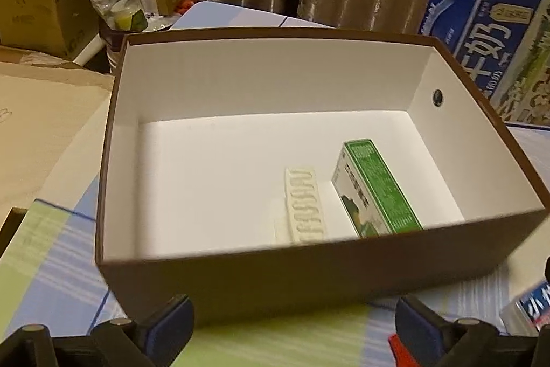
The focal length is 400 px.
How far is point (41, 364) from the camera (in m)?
0.069
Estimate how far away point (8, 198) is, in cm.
65.5
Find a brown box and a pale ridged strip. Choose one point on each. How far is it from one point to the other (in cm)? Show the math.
Brown box: at (306, 272), depth: about 25.9 cm
Pale ridged strip: at (306, 207), depth: about 34.2 cm
Gap in the image plane: about 4.1 cm
Depth gap = 34.2 - 25.9 = 8.3 cm
Total distance = sqrt(gap in the image plane^2 + depth gap^2) = sqrt(4.1^2 + 8.3^2) = 9.3 cm
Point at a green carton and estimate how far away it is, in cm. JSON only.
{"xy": [378, 196], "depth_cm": 34.4}
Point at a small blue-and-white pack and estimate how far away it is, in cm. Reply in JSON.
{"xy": [543, 307], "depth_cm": 32.6}
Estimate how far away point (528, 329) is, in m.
0.317
